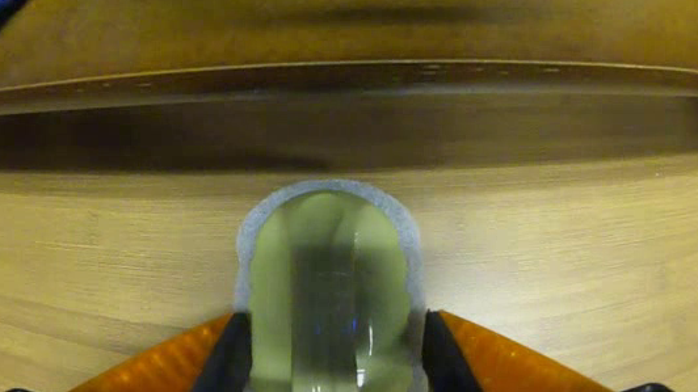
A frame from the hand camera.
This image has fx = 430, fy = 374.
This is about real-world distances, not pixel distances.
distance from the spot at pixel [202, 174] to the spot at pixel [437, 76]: 5.8in.
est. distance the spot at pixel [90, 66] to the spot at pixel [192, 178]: 4.8in.
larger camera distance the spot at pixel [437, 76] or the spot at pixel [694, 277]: The spot at pixel [694, 277].
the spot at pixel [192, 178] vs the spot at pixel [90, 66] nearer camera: The spot at pixel [90, 66].
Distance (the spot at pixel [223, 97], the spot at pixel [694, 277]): 9.5in.
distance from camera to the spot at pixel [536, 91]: 3.1in.
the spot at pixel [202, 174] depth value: 7.6in.
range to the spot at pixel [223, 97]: 3.1in.
